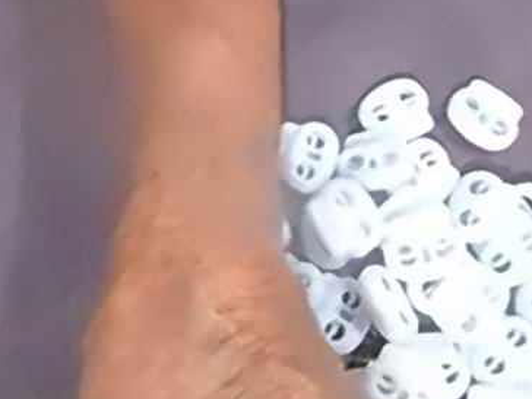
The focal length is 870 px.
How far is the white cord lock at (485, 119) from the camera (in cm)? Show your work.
Edge pixels: (452, 94), (517, 137)
Actual size: about 2.4 cm
Size in pixels = sqrt((517 - 452)^2 + (137 - 94)^2) = 78 px
Distance = focal length * actual size / size in pixels = 870 * 2.4 / 78 = 26.8 cm
